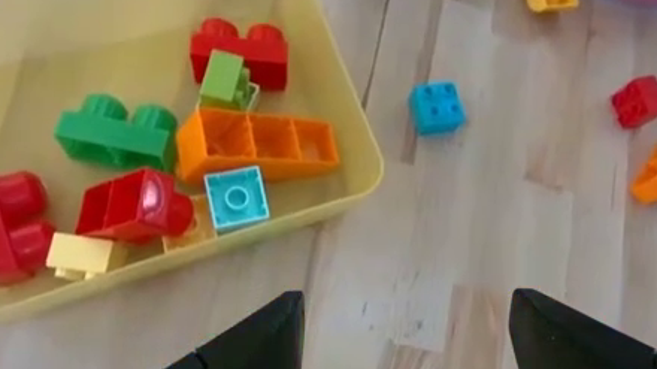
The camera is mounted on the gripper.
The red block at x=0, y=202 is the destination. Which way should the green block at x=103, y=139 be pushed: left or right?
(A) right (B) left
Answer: B
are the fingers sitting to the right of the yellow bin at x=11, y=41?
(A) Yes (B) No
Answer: A
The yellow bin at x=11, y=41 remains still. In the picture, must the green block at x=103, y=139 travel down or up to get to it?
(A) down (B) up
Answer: B
